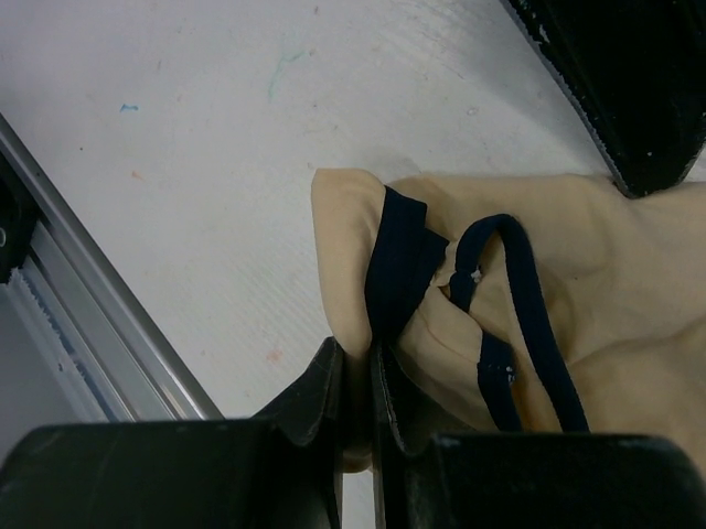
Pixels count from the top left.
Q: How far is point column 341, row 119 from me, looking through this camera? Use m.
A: 0.162
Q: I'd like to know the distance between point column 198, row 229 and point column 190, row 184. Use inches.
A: 0.9
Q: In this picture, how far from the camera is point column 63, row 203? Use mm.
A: 271
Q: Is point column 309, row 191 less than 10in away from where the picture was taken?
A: yes
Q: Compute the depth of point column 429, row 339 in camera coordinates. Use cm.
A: 12.8
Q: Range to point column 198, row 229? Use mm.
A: 207
